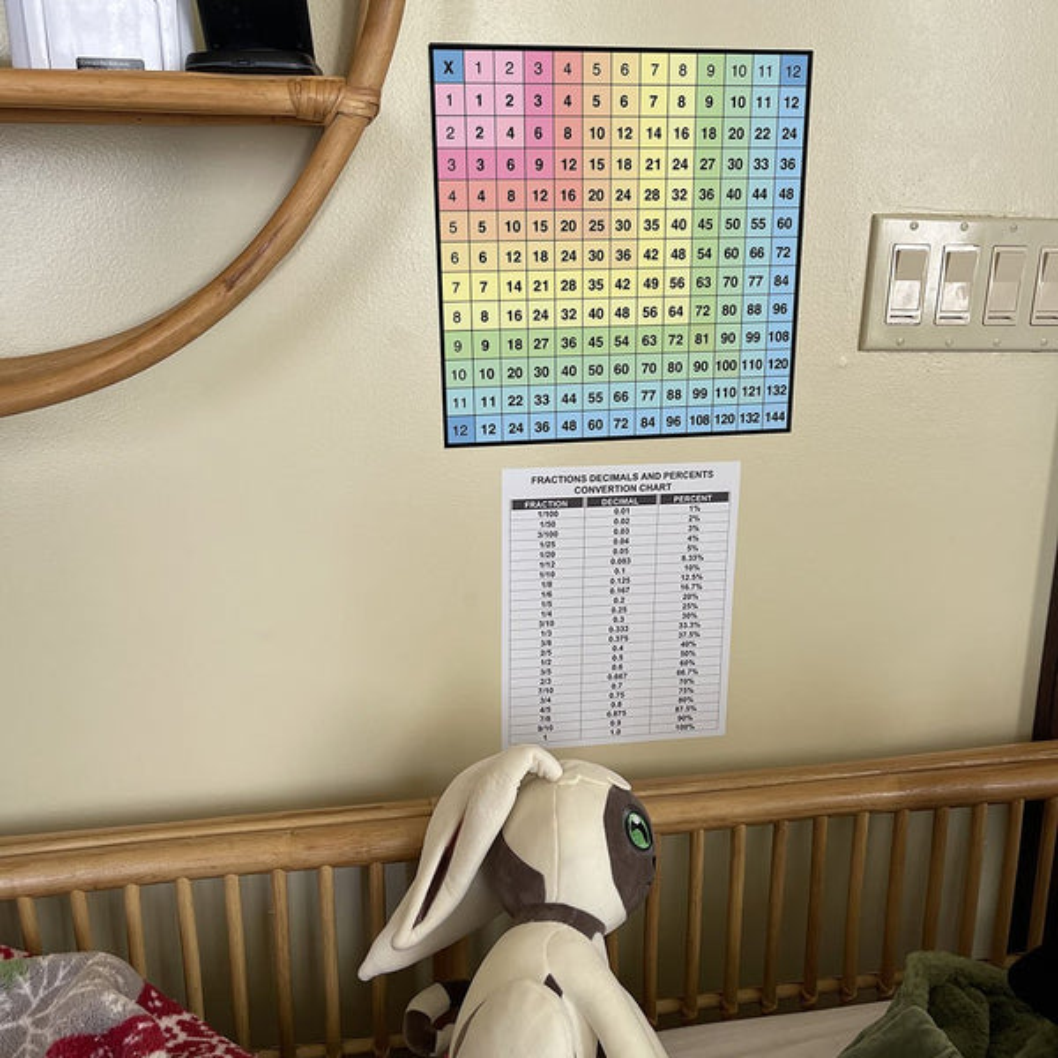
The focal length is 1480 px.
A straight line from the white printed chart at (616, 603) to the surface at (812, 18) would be 0.6 m long.
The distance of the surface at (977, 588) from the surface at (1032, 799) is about 0.2 m.
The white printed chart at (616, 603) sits 1.4 m from the camera.
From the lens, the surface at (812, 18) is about 1.3 m away.
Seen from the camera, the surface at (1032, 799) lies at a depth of 1.5 m.
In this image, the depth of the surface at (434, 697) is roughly 1.4 m.
